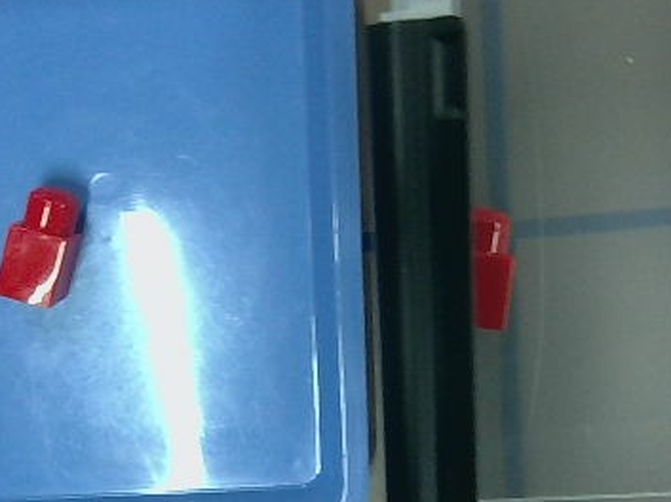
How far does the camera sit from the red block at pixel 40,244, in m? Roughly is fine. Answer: 0.44
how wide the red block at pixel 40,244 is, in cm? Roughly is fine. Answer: 3
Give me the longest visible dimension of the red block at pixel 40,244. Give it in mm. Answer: 59
